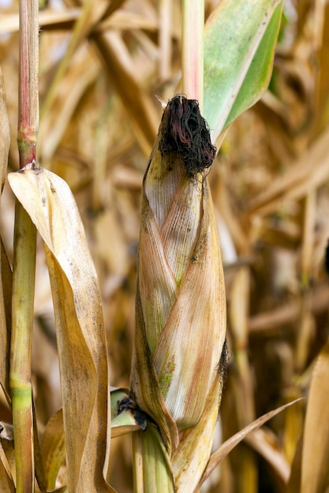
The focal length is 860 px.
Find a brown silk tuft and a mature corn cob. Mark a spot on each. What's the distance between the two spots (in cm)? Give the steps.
Brown silk tuft: pixel (187, 135), depth ≈ 56.1 cm
Mature corn cob: pixel (178, 278), depth ≈ 58.6 cm
Offset in the image plane ≈ 9.4 cm
Depth offset = 58.6 - 56.1 = 2.5 cm
Total distance = √(offset in the image plane² + depth offset²) = √(9.4² + 2.5²) = 9.7 cm
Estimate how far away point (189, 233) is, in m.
0.58
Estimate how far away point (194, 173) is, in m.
0.57
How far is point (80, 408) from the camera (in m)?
0.58
